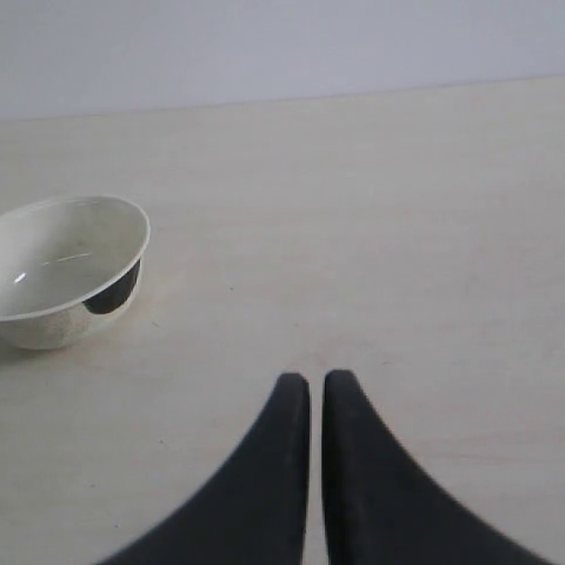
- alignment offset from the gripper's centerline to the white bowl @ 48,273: left by 18.5cm, down by 8.1cm
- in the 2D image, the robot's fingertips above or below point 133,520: above
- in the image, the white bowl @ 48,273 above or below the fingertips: above
